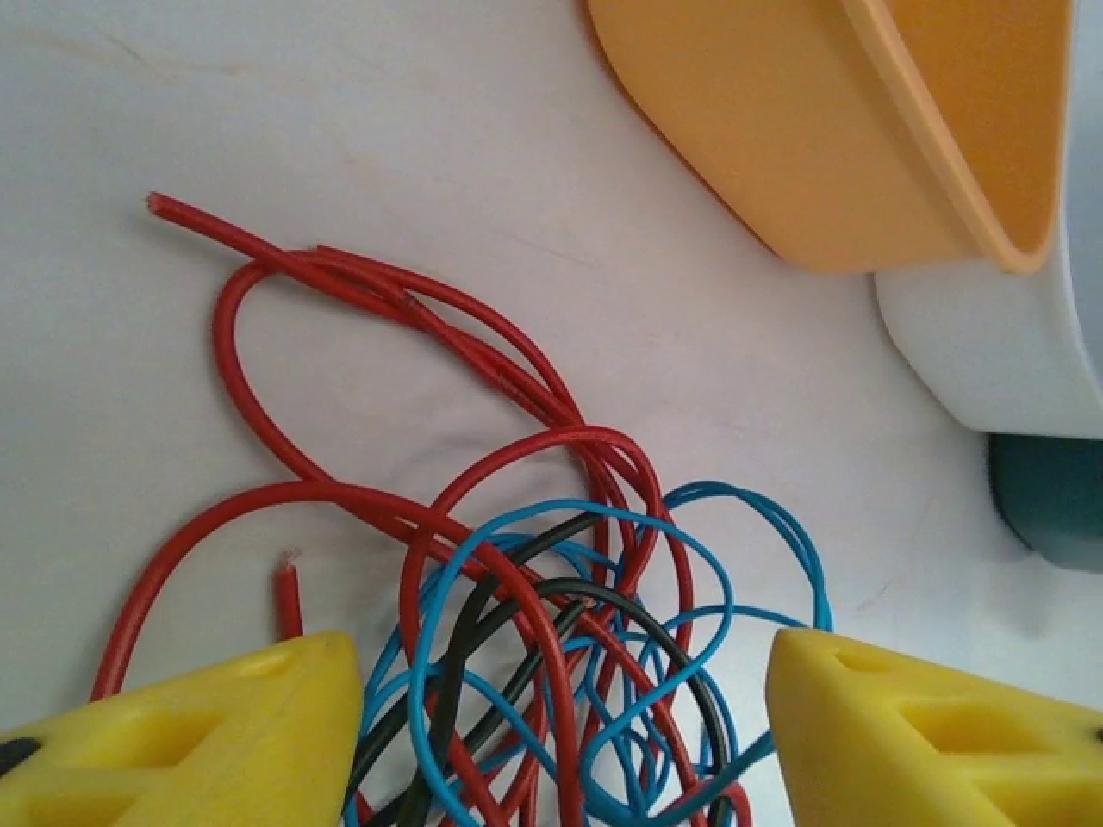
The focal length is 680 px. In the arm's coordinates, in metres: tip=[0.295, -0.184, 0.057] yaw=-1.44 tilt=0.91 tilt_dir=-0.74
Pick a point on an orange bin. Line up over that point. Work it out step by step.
Orange bin: at (874, 133)
Where the gripper would land: (450, 632)
Offset right in the picture ≈ 0.076 m
Offset up in the picture ≈ 0.097 m
Picture right, in the arm's axes = (cos(yaw), sin(yaw)) = (cos(-1.44), sin(-1.44)) = (0.130, -0.991)
Picture up, in the arm's axes = (-sin(yaw), cos(yaw)) = (0.991, 0.130)
Move = offset right × picture right + offset up × picture up = 0.076 × (0.130, -0.991) + 0.097 × (0.991, 0.130) = (0.106, -0.063) m
Goal = tip + move = (0.295, -0.184) + (0.106, -0.063) = (0.401, -0.247) m
Distance to move = √(0.106² + (-0.063)²) = 0.123 m
Lined up before moving (within 0.02 m)? 0.123 ≥ 0.02, so no
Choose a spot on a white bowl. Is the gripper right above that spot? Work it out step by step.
White bowl: at (1005, 345)
Where the gripper would land: (450, 632)
Offset right in the picture ≈ 0.208 m
Offset up in the picture ≈ 0.068 m
Picture right, in the arm's axes = (cos(yaw), sin(yaw)) = (cos(-1.44), sin(-1.44)) = (0.130, -0.991)
Picture up, in the arm's axes = (-sin(yaw), cos(yaw)) = (0.991, 0.130)
Move = offset right × picture right + offset up × picture up = 0.208 × (0.130, -0.991) + 0.068 × (0.991, 0.130) = (0.094, -0.197) m
Goal = tip + move = (0.295, -0.184) + (0.094, -0.197) = (0.389, -0.381) m
Distance to move = √(0.094² + (-0.197)²) = 0.218 m
Lined up (within 0.02 m)? 0.218 ≥ 0.02, so no
